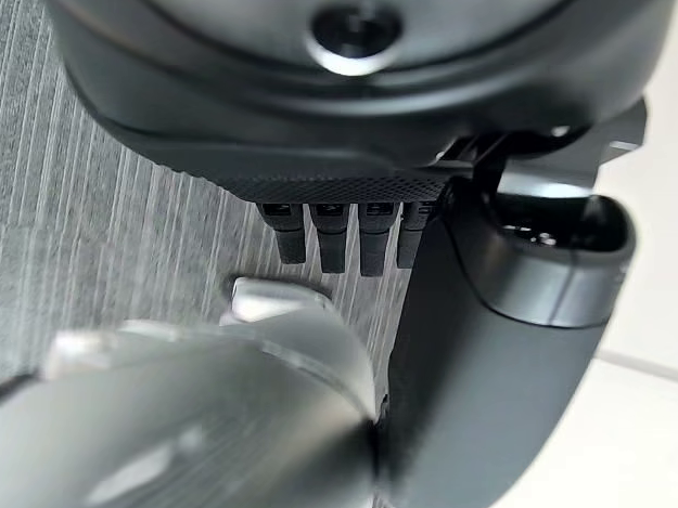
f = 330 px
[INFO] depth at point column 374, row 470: 0.097 meters
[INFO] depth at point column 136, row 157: 0.541 meters
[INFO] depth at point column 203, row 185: 0.553 meters
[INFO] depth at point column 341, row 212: 0.131 meters
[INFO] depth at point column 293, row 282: 0.583 meters
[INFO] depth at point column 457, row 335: 0.062 meters
